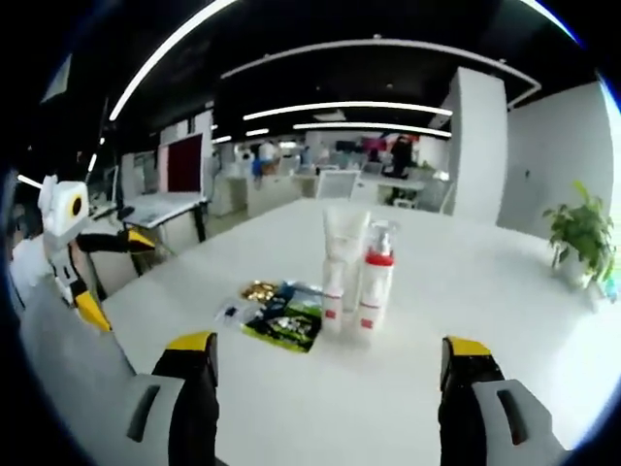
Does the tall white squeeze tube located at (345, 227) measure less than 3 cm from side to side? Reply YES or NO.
NO

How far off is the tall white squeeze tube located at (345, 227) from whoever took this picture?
Somewhere near 25.7 cm.

